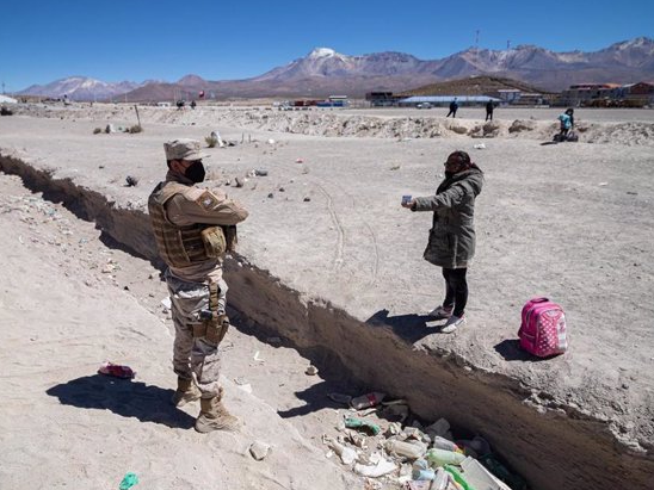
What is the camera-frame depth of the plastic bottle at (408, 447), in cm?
395.7
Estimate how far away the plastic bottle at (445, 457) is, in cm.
379.7
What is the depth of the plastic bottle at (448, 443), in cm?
393.9
